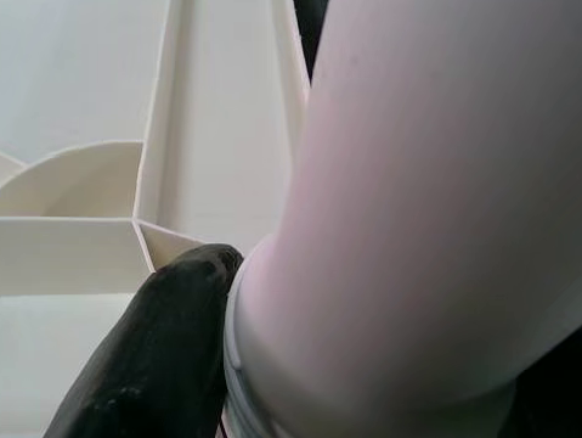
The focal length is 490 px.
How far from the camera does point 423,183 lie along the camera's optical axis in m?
0.050

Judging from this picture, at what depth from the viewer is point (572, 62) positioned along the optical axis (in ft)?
0.128

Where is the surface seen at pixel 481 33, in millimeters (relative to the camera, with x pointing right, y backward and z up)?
(16, -41, 16)

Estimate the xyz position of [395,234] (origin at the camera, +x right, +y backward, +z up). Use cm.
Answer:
(1.2, -5.4, -0.2)

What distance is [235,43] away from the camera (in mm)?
258

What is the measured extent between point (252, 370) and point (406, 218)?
3.0 cm

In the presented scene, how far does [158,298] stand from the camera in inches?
2.64

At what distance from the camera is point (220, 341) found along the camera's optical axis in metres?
0.069

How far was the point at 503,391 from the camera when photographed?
0.207ft

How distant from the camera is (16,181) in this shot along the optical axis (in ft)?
0.563

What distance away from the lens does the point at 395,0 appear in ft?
0.146

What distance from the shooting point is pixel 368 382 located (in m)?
0.057

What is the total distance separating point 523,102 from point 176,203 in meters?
0.154

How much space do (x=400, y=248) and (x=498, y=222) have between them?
0.011m

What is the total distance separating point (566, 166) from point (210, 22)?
0.260 meters

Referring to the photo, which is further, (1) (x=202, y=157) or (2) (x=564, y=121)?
(1) (x=202, y=157)

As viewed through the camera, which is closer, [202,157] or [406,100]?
[406,100]

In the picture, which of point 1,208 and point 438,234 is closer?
point 438,234

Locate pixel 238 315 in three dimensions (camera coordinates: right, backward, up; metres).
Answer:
(-0.007, -0.068, -0.013)
